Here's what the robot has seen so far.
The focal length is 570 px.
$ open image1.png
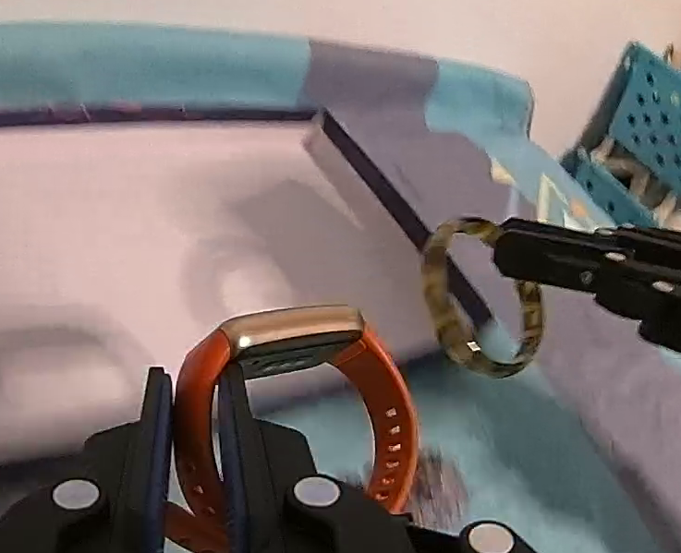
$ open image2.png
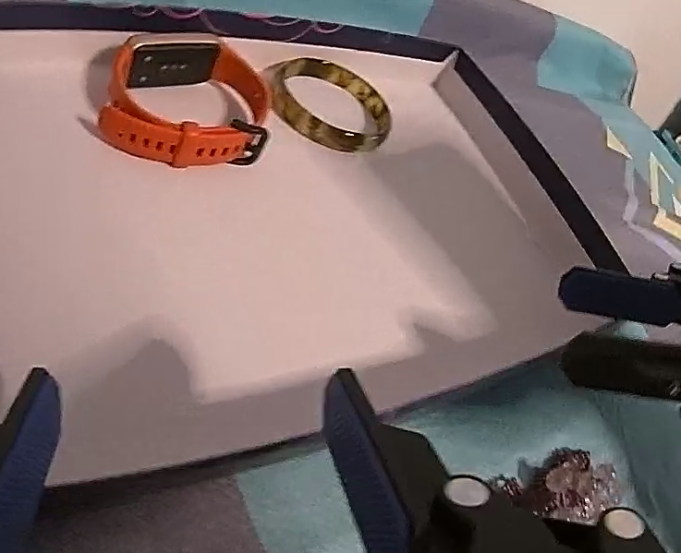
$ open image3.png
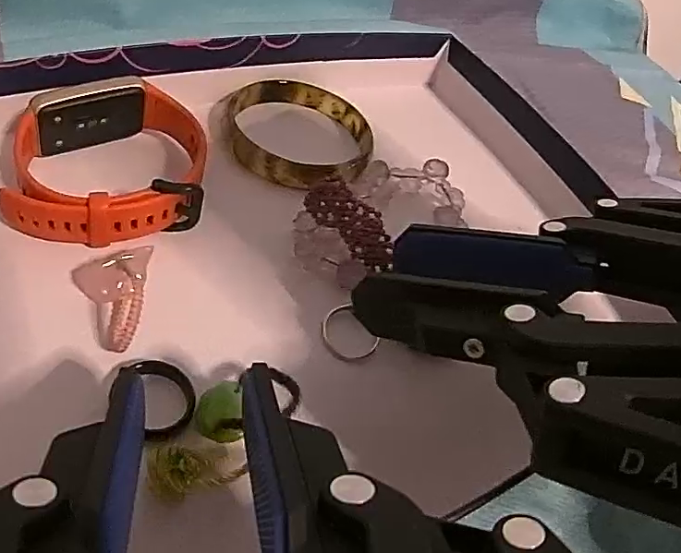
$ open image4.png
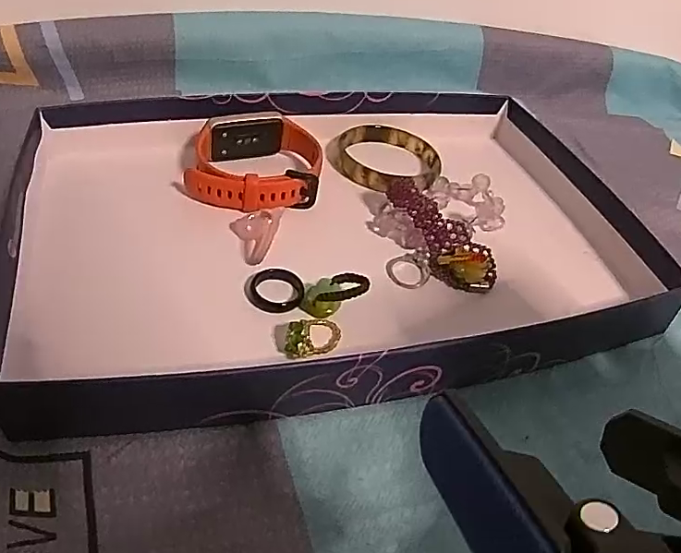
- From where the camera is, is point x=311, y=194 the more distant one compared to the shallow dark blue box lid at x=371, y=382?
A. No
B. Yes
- B
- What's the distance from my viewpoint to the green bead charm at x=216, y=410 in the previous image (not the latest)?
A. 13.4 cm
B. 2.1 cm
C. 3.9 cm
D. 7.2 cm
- A
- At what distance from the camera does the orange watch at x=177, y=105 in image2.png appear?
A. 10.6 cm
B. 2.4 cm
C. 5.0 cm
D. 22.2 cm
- D
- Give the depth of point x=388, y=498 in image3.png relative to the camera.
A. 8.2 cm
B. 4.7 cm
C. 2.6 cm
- A
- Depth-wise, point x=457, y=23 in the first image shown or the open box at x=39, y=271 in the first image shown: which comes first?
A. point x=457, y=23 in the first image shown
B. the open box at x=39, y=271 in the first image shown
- B
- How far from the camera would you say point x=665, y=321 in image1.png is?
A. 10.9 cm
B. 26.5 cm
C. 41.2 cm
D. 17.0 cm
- D
